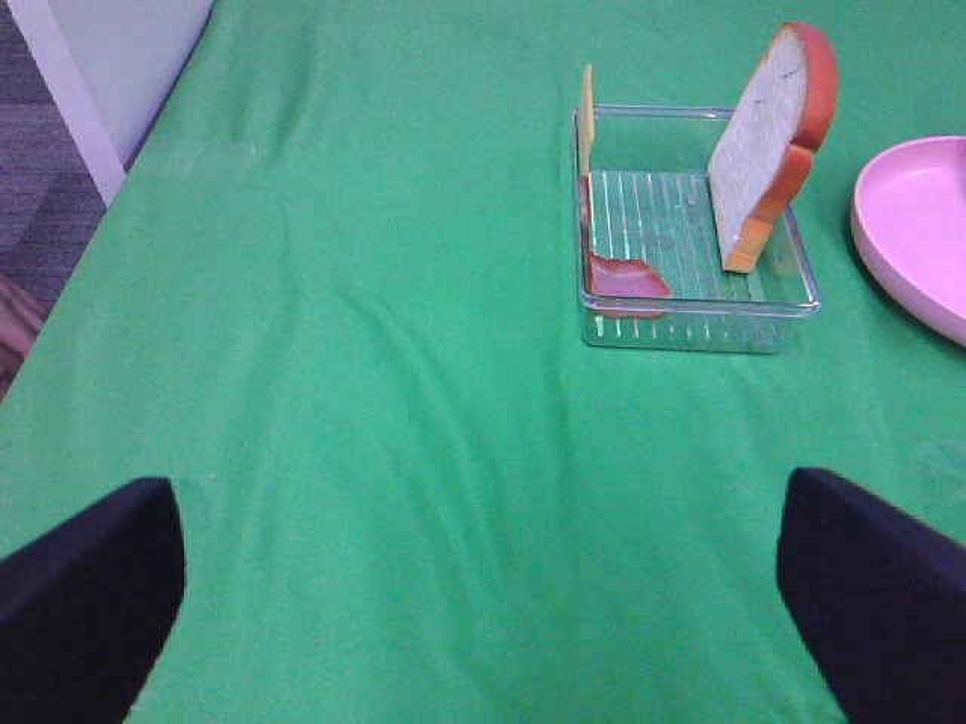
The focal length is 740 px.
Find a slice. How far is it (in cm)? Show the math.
Position in the image: (759, 166)
Opposite edges: (719, 246), (825, 35)
Span in the image = sqrt((825 - 719)^2 + (246 - 35)^2) = 236 px
Real span ≈ 14.0 cm
Distance = focal length * real span / span in the image = 740 * 14.0 / 236 = 43.9 cm
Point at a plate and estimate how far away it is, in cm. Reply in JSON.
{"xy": [910, 189], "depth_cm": 54.5}
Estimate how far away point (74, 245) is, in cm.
140.6
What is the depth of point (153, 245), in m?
0.510
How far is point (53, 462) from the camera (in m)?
0.402
